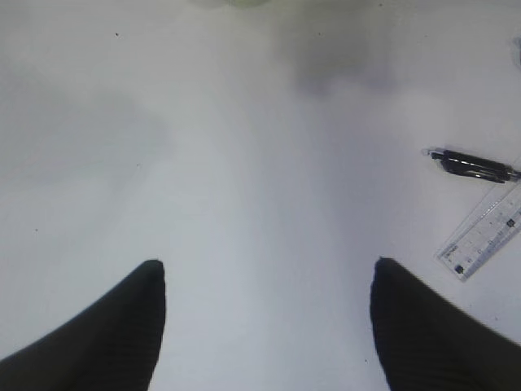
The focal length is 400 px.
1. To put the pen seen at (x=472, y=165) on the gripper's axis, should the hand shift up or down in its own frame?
It's down in the gripper's frame.
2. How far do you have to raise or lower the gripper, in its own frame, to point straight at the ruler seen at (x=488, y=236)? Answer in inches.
The gripper should go 2.9 inches down.
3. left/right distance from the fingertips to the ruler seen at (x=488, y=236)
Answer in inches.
Should be 6.6 inches right.
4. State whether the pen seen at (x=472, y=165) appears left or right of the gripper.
I'd say right.
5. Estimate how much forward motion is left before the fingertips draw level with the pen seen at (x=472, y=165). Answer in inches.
Approximately 7.1 inches.
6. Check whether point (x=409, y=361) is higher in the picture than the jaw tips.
No.
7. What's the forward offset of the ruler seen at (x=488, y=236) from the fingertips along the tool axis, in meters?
Estimated 0.169 meters.
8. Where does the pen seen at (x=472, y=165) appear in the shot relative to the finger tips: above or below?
The pen seen at (x=472, y=165) appears above the finger tips in the shot.
